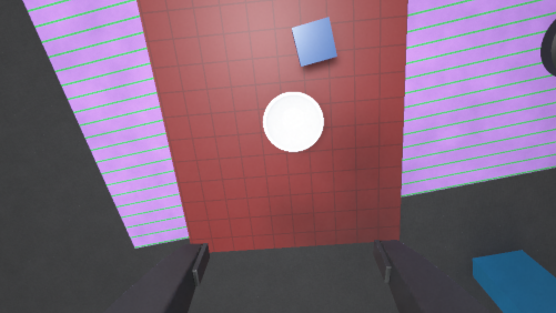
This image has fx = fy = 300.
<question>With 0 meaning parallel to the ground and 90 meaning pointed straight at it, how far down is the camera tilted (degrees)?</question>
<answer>72</answer>
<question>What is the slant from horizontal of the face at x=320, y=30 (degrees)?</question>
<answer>0</answer>
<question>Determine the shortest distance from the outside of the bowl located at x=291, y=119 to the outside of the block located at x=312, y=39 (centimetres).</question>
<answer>3.2</answer>
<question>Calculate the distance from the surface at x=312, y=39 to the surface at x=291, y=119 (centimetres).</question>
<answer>11.3</answer>
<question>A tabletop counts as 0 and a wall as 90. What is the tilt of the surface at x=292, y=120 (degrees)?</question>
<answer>0</answer>
